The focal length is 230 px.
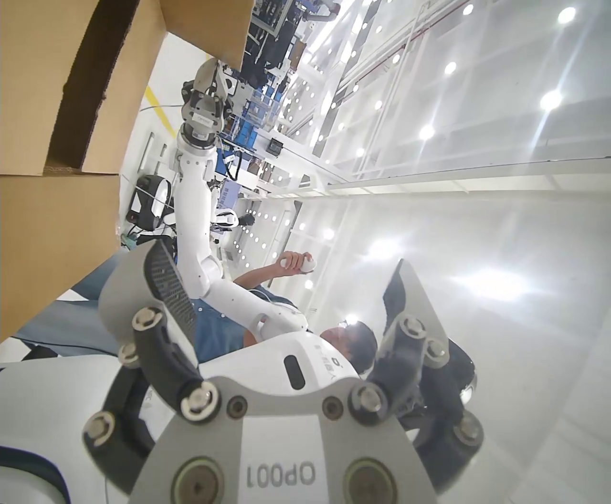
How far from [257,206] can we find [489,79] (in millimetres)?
7712

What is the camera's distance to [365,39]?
22.184ft

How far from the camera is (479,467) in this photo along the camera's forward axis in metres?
2.102

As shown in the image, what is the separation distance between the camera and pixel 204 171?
497 mm

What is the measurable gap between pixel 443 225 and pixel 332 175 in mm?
4250

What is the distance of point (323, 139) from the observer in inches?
310.06

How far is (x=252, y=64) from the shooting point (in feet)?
15.939

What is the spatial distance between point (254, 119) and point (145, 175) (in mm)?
5499

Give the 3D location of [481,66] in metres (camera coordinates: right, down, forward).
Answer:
(3.226, -3.053, 3.496)

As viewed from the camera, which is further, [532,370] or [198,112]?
[532,370]

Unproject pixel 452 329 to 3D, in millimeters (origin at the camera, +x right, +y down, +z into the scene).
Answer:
(2092, 1042, 2850)

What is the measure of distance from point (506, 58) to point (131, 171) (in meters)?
5.551

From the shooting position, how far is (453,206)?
3486mm

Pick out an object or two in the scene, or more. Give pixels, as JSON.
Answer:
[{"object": "box", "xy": [47, 95]}]

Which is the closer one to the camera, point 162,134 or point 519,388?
point 519,388

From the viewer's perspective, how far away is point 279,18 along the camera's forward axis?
3650 millimetres

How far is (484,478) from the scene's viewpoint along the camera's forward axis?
2.021m
